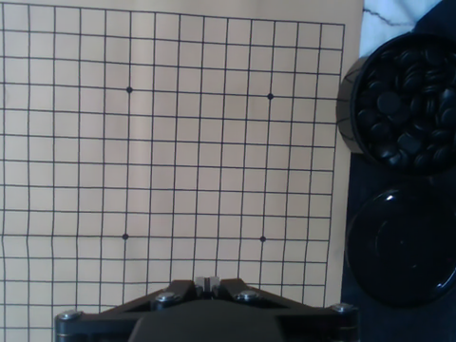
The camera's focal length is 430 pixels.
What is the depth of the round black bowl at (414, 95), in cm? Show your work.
Physical size ~ 12.4 cm
Edge pixels: (383, 165), (446, 39)
Size in pixels = sqrt((446 - 383)**2 + (165 - 39)**2) = 141 px
Distance = focal length * physical size / size in pixels = 430 * 12.4 / 141 = 37.8 cm
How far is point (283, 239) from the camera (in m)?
0.43
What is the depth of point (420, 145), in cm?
39.3
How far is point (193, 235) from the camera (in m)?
0.42
